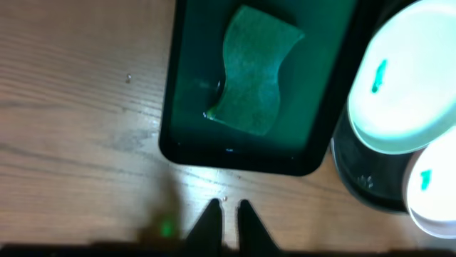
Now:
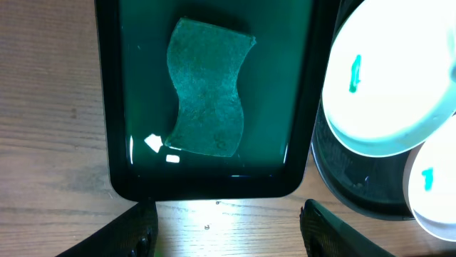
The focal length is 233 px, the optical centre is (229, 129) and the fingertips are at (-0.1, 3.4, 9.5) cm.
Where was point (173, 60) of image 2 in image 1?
[229, 42]
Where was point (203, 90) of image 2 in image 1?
[250, 72]
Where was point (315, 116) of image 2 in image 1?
[343, 109]
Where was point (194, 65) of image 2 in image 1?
[248, 49]
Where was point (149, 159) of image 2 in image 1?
[188, 128]
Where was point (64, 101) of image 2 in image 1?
[121, 66]
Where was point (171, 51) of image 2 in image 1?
[230, 33]
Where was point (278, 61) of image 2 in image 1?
[315, 56]
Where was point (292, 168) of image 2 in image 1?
[312, 154]
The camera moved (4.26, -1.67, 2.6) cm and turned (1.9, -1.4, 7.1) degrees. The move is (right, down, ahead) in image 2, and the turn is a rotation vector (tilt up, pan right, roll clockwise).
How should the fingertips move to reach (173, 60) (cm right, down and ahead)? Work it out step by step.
Same point in image 1: (229, 42)
Lens distortion: small
With the camera's turn undone = (229, 42) rotated by (-1.9, 1.4, -7.1) degrees = (224, 51)
Disparity in x = 224 - 173 = 51 px
Pixels from centre = 224 - 229 = -5 px
Depth = (focal length * move right - pixels from centre * move ahead) / disparity = (233 * 4.26 - (-5) * 2.6) / 51 = (992.58 - (-13)) / 51 = 1005.58 / 51 = 19.7 cm
Right of the camera = (x - centre x) * depth / focal length = (173 - 229) * 19.7 / 233 = -4.7 cm
Down from the camera = (y - centre y) * depth / focal length = (60 - 129) * 19.7 / 233 = -5.8 cm
Offset = (right, down, depth) - fingertips = (-4.7, -5.8, 19.7) - (-0.1, 3.4, 9.5) = (-4.6, -9.2, 10.2) cm
Would the fingertips close on that exact spot? no
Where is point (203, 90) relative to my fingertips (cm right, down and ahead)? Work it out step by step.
Same point in image 1: (250, 72)
Lens distortion: small
With the camera's turn undone = (250, 72) rotated by (-1.9, 1.4, -7.1) degrees = (249, 78)
Disparity in x = 249 - 203 = 46 px
Pixels from centre = 249 - 229 = 20 px
Depth = (focal length * move right - pixels from centre * move ahead) / disparity = (233 * 4.26 - 20 * 2.6) / 46 = (992.58 - 52) / 46 = 940.58 / 46 = 20.4 cm
Right of the camera = (x - centre x) * depth / focal length = (203 - 229) * 20.4 / 233 = -2.3 cm
Down from the camera = (y - centre y) * depth / focal length = (90 - 129) * 20.4 / 233 = -3.4 cm
Offset = (right, down, depth) - fingertips = (-2.3, -3.4, 20.4) - (-0.1, 3.4, 9.5) = (-2.2, -6.8, 10.9) cm
Would the fingertips close on that exact spot? no
